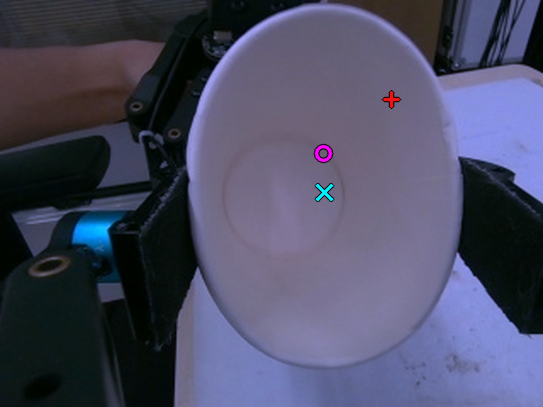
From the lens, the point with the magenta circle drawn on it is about 14 centimeters away.
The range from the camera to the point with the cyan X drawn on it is 15 centimeters.
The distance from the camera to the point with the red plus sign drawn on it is 11 centimeters.
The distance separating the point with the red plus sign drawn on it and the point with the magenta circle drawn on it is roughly 4 centimeters.
